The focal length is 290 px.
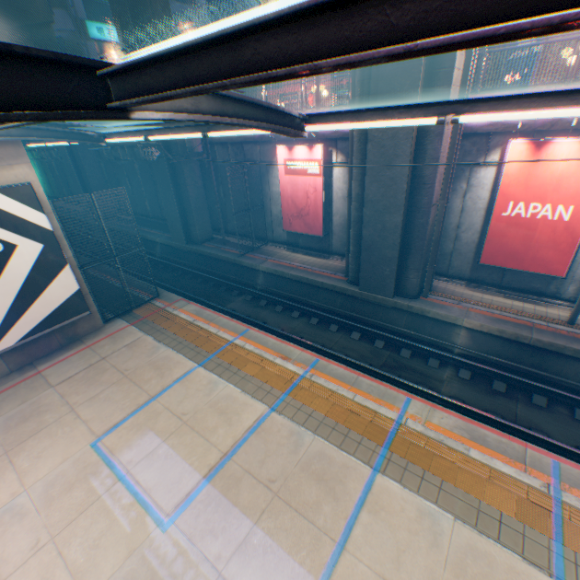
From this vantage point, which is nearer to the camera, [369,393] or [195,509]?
[195,509]

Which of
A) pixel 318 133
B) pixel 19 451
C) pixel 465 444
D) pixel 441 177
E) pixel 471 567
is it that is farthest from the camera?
pixel 318 133

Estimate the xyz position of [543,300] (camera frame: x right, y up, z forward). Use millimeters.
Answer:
(9771, -410, 11308)

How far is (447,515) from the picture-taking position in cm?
549

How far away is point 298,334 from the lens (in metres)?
12.5

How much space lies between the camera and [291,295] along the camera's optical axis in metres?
15.1

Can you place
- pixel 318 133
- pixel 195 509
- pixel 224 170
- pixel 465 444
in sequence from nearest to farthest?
pixel 195 509 → pixel 465 444 → pixel 318 133 → pixel 224 170

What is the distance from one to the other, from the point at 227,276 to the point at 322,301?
6581 mm

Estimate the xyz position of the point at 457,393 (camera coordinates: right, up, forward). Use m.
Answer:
(5.34, -3.31, 9.38)

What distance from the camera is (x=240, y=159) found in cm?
1736

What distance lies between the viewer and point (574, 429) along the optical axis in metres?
8.08

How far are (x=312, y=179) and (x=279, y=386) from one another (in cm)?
1018

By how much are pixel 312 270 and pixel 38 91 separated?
43.6 feet

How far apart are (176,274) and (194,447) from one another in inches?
533

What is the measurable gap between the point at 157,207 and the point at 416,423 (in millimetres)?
24961

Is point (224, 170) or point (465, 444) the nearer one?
point (465, 444)

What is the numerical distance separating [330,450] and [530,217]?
10.1 meters

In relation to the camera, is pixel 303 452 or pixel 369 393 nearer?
pixel 303 452

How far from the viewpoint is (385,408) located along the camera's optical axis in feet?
25.0

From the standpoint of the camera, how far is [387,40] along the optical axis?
4.34ft

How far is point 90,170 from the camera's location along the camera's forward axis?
2536cm

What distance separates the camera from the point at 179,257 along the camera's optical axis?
20.5 m

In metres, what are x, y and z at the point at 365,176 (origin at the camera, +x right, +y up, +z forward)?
(2.78, 4.15, 10.76)
